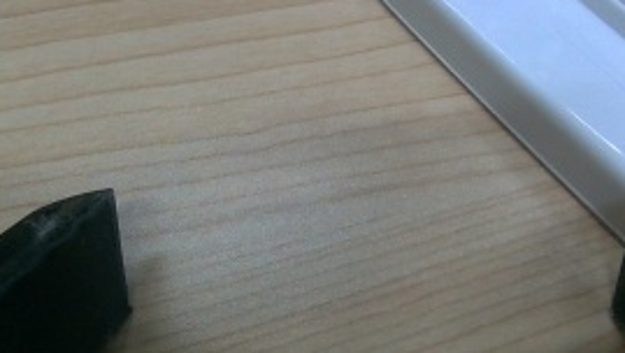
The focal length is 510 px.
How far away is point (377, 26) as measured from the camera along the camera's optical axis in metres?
0.131

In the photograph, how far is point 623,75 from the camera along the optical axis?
0.374 feet

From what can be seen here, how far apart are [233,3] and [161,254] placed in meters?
0.070

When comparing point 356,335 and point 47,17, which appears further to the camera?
point 47,17

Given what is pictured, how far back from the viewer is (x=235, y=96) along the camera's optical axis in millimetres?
122

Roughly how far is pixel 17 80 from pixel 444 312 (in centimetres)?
11.4

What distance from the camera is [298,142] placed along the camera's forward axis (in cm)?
11.6

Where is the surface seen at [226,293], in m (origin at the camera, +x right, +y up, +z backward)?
(-0.017, -0.024, -0.101)

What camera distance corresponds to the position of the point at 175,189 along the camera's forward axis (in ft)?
0.365

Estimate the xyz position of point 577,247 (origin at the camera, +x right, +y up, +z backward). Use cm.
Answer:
(5.5, -1.5, -10.3)

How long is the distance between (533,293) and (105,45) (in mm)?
116

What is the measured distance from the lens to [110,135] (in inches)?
4.63

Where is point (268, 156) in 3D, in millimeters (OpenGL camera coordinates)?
(-10, 4, -114)

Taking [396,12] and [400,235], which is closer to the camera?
[400,235]

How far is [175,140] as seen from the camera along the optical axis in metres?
0.117

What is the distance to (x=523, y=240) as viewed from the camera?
0.104 m

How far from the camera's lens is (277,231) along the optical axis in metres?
0.107

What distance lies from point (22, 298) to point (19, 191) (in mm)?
60

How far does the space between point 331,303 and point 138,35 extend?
0.084m

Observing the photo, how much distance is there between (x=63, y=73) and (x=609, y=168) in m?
0.125
